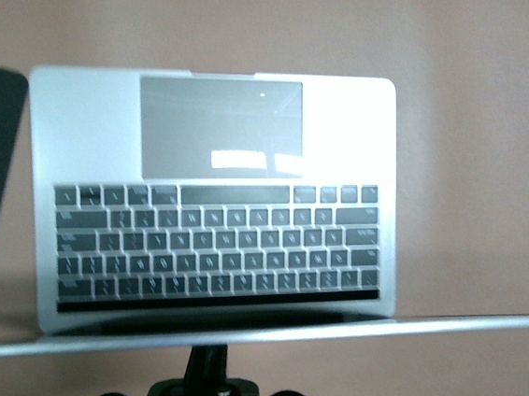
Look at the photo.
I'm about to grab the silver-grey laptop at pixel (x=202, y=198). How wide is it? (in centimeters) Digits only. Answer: 20.6
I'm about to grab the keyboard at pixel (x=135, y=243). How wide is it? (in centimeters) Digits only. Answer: 9.3
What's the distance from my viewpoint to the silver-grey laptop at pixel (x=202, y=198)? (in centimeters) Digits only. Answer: 30.0
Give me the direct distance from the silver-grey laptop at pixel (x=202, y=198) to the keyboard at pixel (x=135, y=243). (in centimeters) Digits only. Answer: 6.6
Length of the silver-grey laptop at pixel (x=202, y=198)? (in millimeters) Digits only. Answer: 303
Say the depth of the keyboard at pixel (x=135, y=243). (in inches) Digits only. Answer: 11.6
